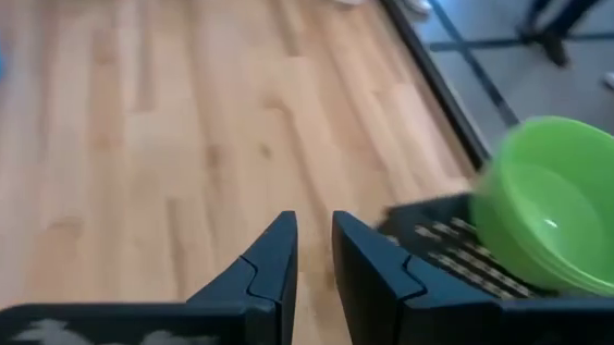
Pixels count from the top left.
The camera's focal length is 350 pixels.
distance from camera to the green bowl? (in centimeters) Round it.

28 cm

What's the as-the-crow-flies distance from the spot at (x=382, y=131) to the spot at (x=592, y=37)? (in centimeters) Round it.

255 cm

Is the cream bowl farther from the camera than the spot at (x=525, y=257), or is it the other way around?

cream bowl not found

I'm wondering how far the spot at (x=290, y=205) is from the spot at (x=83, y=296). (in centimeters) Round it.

23 cm

